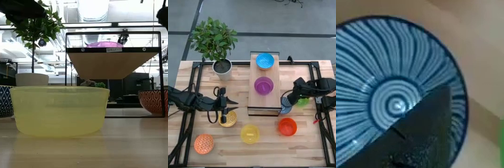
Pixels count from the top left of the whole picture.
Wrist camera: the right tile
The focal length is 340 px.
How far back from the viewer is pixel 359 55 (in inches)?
9.73

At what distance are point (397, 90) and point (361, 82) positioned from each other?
0.090 ft

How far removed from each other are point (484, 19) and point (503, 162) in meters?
0.110

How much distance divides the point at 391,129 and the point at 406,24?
151 mm

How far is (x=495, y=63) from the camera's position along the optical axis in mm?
261

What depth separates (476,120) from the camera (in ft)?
0.875

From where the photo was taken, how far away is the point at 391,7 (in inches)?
10.96

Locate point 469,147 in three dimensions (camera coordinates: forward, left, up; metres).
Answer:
(0.269, -0.039, -0.049)

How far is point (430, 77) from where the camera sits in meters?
0.259

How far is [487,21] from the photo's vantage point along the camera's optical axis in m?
0.262

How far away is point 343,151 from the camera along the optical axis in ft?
0.844

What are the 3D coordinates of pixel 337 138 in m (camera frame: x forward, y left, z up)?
(0.256, 0.057, -0.037)

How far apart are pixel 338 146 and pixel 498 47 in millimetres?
136

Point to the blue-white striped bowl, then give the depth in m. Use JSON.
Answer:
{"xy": [377, 107], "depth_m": 0.272}

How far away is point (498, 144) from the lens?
0.264 meters
